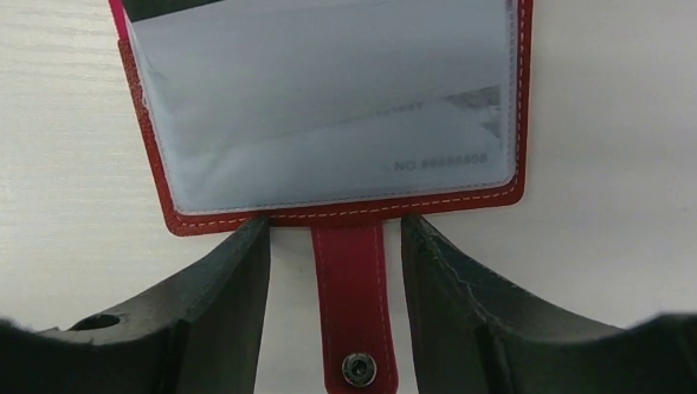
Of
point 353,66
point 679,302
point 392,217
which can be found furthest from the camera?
point 679,302

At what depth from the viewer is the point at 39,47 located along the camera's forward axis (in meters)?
0.127

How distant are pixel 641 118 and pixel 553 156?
0.026m

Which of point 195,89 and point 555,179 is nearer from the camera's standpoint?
point 195,89

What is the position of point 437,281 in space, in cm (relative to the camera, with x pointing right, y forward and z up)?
(1.6, 9.5, -1.5)

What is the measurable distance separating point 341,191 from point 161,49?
0.190ft

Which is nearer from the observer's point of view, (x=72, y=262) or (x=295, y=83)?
(x=295, y=83)

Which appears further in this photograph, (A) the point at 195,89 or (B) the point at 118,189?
(B) the point at 118,189

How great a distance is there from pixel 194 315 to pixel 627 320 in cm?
15.3

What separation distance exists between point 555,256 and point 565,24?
0.071 meters

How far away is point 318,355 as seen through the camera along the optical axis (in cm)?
17.1

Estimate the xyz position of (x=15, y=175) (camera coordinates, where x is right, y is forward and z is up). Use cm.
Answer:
(-9.4, 14.2, 0.6)

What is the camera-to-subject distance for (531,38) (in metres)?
0.131

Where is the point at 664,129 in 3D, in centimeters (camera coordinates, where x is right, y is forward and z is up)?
(8.9, 14.4, 1.9)

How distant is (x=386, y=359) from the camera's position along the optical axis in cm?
14.8

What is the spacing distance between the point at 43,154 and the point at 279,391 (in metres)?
0.107

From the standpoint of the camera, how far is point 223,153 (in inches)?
5.20

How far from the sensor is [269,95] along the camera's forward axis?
126mm

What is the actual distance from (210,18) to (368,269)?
80 mm

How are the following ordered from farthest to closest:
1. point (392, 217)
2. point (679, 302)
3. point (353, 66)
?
1. point (679, 302)
2. point (392, 217)
3. point (353, 66)

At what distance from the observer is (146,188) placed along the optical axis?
146mm

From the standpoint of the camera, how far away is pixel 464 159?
136 millimetres

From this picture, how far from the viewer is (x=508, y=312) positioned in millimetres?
80
